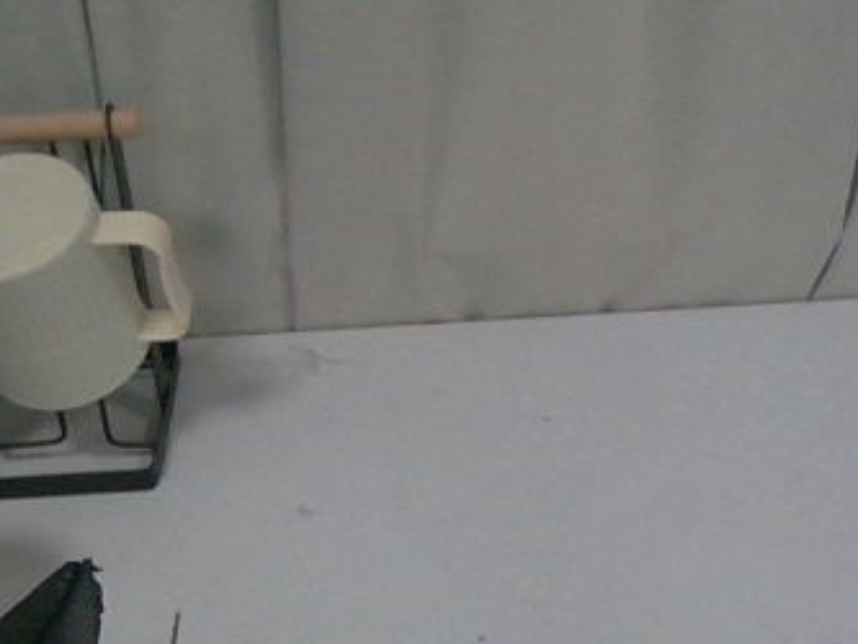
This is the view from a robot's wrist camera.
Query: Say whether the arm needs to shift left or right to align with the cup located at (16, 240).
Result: left
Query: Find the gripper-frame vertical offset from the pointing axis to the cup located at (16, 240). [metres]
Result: down 0.110 meters
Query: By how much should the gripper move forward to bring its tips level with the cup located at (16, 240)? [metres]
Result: 0.314 meters
